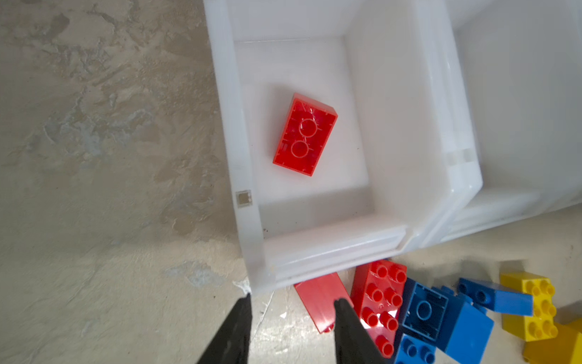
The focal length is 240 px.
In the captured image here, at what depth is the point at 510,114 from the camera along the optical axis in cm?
19.8

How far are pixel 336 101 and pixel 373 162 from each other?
2.25 inches

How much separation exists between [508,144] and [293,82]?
19.4cm

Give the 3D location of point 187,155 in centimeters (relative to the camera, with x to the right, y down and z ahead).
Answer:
(-7.6, -1.8, 17.7)

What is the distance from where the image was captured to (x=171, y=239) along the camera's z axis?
171 millimetres

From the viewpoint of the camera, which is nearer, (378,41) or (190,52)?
(378,41)

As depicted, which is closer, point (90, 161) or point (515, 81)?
point (90, 161)

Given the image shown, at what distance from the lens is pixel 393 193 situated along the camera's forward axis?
0.173 meters

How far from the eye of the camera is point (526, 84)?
0.605ft

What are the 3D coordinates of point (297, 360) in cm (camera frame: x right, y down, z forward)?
(0.5, 12.7, 18.2)

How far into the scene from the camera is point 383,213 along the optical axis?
0.187m

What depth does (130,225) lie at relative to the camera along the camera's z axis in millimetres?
167

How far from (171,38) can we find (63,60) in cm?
7.3

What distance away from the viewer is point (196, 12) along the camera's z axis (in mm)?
185

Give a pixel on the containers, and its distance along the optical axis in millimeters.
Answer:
(333, 245), 147 millimeters

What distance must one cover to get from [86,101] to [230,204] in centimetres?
11.9

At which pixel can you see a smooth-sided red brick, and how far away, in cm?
[317,305], 17.3 cm

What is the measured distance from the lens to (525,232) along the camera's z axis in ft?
0.764

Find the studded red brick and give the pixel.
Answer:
(379, 303)

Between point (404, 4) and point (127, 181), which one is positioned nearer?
point (404, 4)
